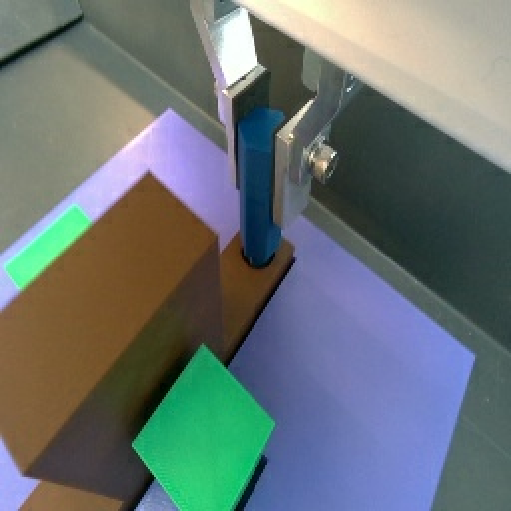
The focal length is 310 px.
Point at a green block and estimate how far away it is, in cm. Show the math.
Pixel: (208, 436)
Opposite edges: (159, 405), (252, 470)
Apparent size = √((252 - 159)² + (470 - 405)²) = 113 px
True size ≈ 3.1 cm
Distance = focal length · true size / apparent size = 310 · 3.1 / 113 = 8.5 cm
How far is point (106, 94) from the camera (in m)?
0.320
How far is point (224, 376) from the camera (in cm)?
9.7
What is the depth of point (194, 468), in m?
0.086
